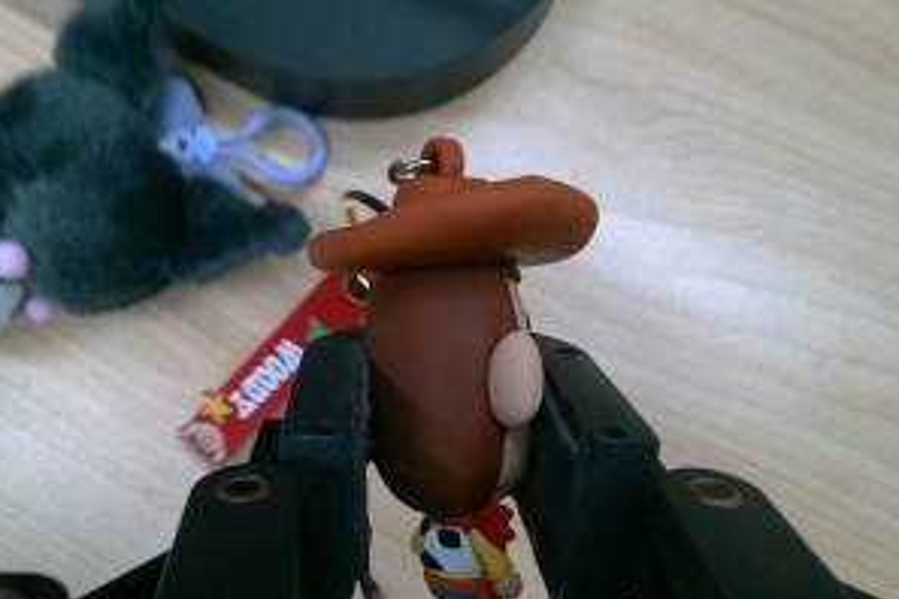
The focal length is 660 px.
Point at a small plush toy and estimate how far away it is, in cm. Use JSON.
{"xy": [77, 213], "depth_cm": 17.9}
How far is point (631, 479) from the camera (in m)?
0.075
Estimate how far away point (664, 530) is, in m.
0.069
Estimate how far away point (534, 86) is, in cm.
22.8
